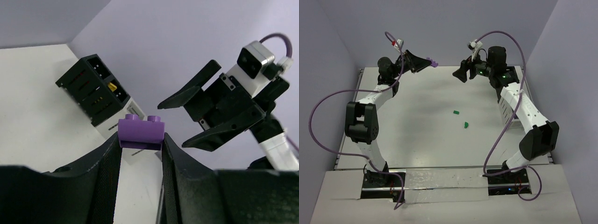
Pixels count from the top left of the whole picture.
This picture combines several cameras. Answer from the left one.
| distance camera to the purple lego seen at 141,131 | 12.3 cm |
